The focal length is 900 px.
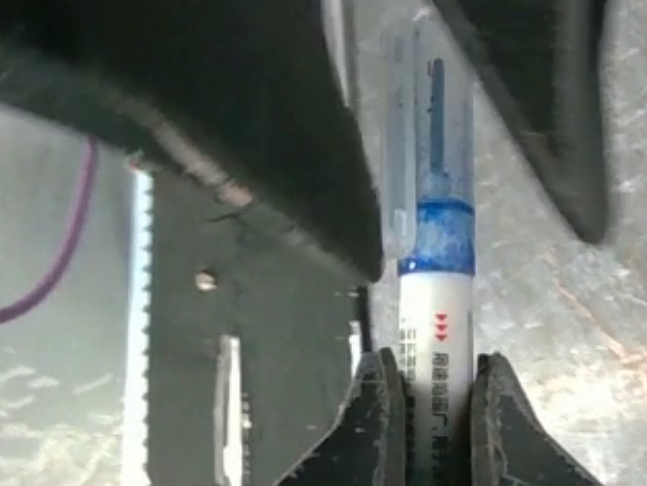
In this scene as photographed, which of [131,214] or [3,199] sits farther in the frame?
[3,199]

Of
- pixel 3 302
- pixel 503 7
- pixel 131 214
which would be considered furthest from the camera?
pixel 3 302

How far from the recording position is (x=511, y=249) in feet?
1.167

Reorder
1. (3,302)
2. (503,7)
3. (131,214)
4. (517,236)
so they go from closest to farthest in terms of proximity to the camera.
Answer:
1. (503,7)
2. (517,236)
3. (131,214)
4. (3,302)

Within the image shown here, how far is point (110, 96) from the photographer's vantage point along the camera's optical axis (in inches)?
4.35

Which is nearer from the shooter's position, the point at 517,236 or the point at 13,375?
the point at 517,236

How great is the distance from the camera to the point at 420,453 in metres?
0.098

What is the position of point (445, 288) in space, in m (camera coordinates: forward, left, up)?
(0.130, -0.018, -0.007)

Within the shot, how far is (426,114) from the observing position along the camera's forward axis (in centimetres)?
13.7

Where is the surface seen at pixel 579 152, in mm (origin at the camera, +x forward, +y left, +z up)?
(120, -35, 13)

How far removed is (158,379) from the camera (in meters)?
0.432

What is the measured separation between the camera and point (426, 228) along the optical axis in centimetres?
13.3

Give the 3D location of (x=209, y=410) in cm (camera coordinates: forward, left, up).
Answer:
(41.0, 4.9, -7.5)

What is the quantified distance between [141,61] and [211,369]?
316mm

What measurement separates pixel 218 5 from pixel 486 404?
0.218 ft

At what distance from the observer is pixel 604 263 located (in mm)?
332

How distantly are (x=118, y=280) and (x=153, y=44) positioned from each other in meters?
0.365

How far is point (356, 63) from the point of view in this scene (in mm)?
435

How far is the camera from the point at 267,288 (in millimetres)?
415

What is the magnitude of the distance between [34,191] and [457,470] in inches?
18.72

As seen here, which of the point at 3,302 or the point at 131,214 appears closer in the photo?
the point at 131,214

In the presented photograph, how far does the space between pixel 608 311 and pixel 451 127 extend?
8.36 inches

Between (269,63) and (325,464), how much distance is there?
0.220 feet
